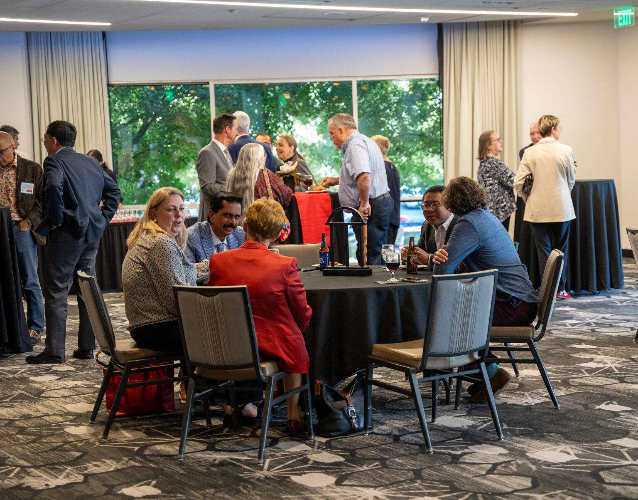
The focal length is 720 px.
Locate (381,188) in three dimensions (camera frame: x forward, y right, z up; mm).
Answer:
(6441, 557, 549)

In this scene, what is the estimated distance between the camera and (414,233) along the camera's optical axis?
10656mm

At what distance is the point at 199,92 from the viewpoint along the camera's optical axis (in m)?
10.2

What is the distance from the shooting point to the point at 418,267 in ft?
14.1

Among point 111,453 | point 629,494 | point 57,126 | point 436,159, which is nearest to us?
point 629,494

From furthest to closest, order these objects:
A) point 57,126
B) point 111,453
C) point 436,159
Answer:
point 436,159
point 57,126
point 111,453

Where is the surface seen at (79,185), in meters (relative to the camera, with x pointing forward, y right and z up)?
(5.16, -1.70, 0.46)

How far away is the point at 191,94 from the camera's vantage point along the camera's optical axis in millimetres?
10156

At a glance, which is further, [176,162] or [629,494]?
[176,162]

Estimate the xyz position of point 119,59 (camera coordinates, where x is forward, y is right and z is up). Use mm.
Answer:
(9898, -2726, 2607)

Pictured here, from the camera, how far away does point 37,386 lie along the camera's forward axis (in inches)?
181

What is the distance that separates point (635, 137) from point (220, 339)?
29.4 feet

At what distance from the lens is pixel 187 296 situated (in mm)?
3068

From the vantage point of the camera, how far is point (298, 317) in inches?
129

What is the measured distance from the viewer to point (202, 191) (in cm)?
603

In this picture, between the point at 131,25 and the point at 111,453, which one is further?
the point at 131,25

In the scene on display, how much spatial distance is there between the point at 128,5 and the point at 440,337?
19.8 feet

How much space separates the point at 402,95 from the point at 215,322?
314 inches

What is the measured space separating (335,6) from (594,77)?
4273mm

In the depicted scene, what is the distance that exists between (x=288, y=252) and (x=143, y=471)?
209 centimetres

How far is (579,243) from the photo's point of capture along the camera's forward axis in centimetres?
741

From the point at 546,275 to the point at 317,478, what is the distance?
67.7 inches
